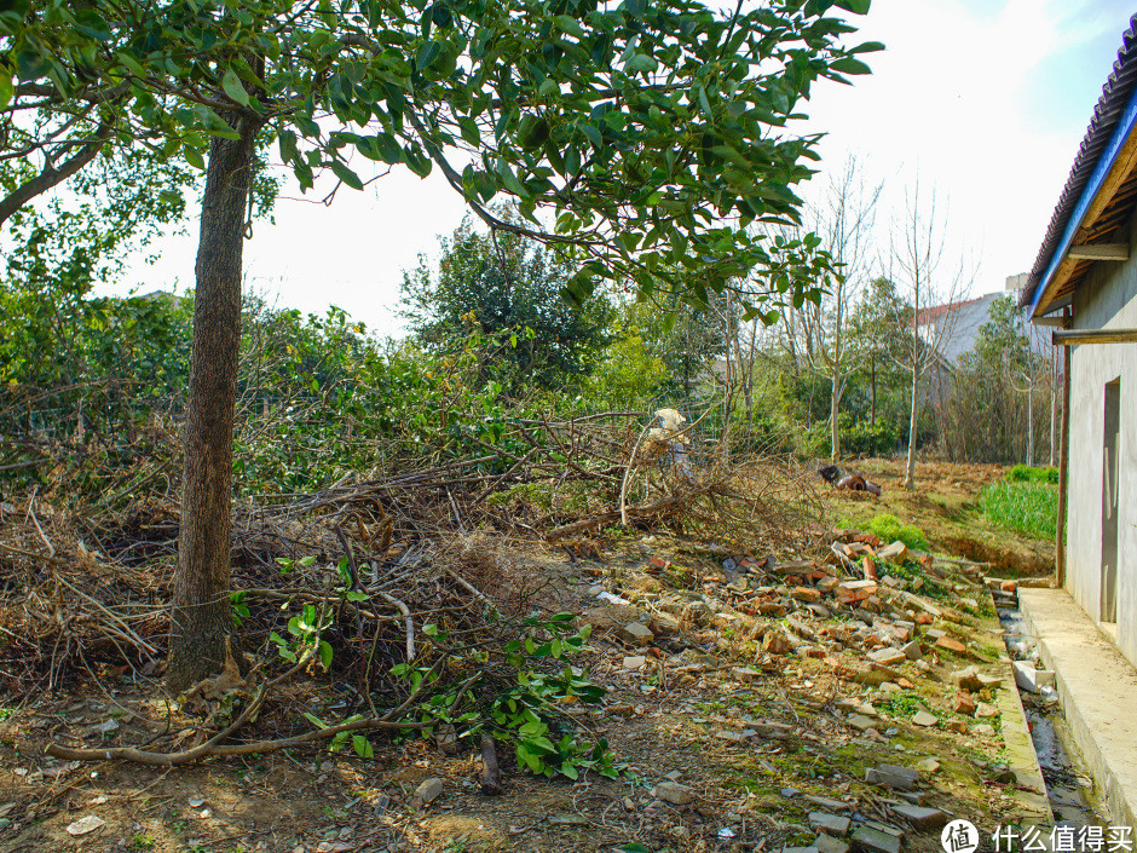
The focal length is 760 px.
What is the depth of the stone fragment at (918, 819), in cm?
326.2
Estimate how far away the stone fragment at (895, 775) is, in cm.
361.1
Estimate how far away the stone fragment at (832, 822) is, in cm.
312.9
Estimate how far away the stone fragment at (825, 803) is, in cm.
332.6
